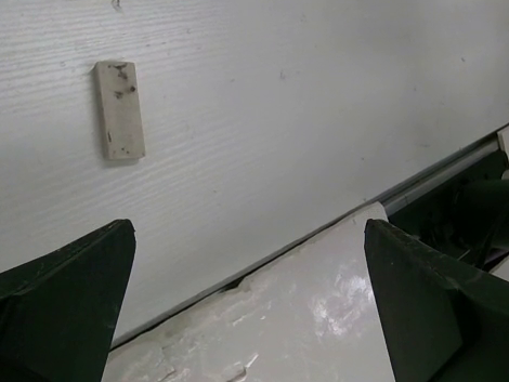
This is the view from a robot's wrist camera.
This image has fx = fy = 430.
**Gust hitting the smudged whitish block located at (118, 109) on its outward-facing side: would it move right or left in the photo?**
right

**During a right-to-left gripper sweep in the camera's view, is the smudged whitish block located at (118, 109) reached after or before the gripper's present spot?**
after

